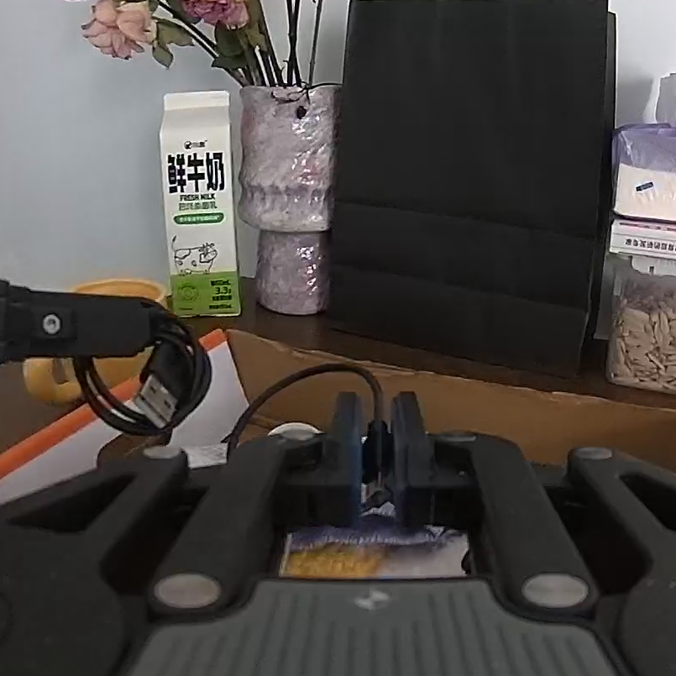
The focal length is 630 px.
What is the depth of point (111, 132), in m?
0.882
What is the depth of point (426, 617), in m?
0.052
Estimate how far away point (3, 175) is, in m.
1.053
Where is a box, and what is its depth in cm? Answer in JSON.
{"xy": [193, 141], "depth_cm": 59.4}
